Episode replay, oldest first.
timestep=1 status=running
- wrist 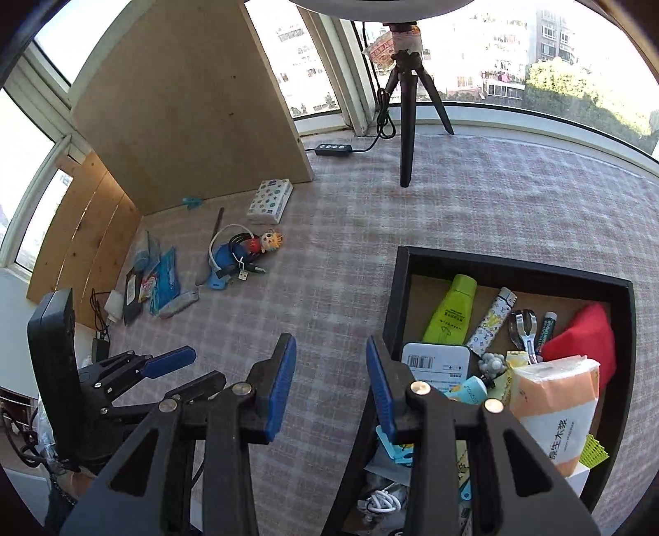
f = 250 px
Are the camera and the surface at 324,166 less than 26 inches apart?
yes
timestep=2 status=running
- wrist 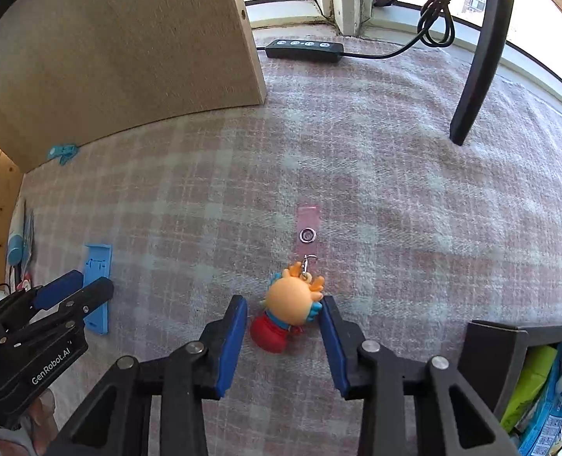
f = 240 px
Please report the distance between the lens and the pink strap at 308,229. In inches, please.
4.9
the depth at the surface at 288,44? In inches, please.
6.0
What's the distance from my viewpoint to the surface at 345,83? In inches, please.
5.7
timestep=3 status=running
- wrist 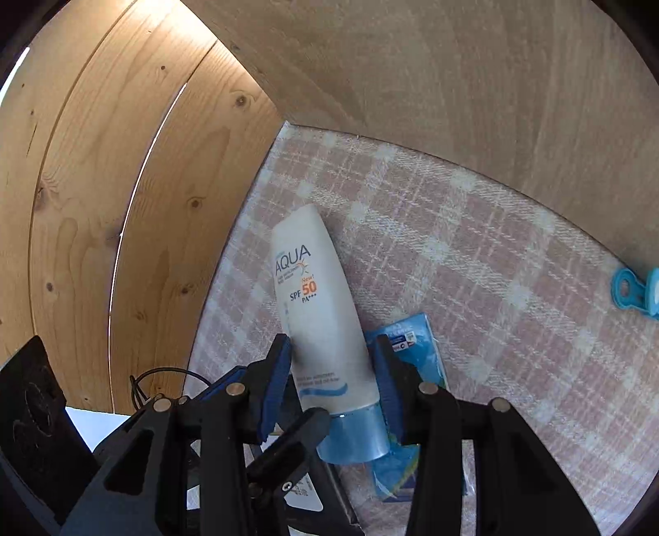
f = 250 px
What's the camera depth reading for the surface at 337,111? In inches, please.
4.6
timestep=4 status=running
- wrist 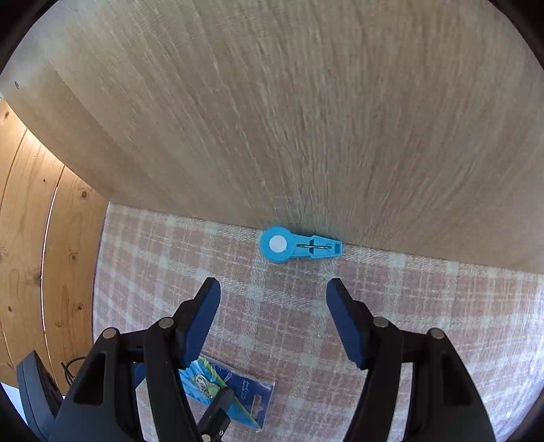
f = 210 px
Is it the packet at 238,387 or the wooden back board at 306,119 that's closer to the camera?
wooden back board
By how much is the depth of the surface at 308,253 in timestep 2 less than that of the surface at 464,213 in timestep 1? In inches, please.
5.7
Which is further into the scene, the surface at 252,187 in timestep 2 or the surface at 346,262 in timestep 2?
surface at 252,187 in timestep 2
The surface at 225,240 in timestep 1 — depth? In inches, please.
14.7
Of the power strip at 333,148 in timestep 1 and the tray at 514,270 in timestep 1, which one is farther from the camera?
power strip
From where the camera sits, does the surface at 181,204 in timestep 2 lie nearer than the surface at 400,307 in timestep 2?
no
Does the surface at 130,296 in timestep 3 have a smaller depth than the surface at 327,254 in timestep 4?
no
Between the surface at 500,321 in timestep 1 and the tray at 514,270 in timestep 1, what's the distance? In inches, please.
2.0
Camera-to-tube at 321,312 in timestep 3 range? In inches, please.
4.3
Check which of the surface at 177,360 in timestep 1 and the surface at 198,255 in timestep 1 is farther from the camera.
surface at 198,255 in timestep 1
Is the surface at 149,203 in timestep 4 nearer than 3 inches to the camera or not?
no
